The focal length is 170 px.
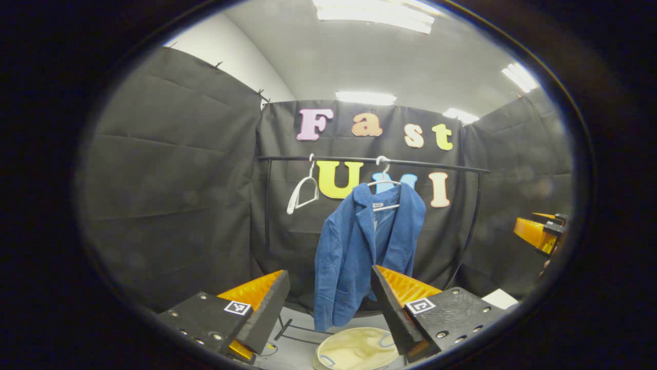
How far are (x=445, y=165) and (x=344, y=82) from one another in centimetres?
261.0

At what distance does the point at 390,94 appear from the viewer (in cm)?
232.0

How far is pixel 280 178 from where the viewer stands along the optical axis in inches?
45.38

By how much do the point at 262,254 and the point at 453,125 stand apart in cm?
212.5

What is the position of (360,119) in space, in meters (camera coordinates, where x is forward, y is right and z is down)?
(1.220, 0.268, -0.626)

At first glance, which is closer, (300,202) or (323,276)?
(323,276)

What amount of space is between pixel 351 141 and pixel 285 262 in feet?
3.891

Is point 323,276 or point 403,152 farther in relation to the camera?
point 403,152

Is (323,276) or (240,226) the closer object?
(323,276)

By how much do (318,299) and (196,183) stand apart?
88.9cm

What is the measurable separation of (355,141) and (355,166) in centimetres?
23.9

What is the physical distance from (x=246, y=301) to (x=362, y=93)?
3.244 meters

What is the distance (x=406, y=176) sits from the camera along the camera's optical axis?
3.583 ft

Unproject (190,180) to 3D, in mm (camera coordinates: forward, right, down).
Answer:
(666, -758, -45)

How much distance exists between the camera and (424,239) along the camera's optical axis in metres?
1.012

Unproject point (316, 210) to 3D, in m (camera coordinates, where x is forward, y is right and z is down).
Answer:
(1.120, -0.079, 0.182)

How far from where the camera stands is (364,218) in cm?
44.8

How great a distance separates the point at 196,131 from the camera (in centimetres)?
68.0

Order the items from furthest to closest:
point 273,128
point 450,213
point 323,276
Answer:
point 273,128 > point 450,213 > point 323,276

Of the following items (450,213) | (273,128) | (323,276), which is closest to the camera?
(323,276)

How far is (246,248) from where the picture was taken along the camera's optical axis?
1.020 m

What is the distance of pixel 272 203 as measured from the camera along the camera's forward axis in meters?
1.133

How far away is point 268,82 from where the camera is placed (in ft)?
5.672
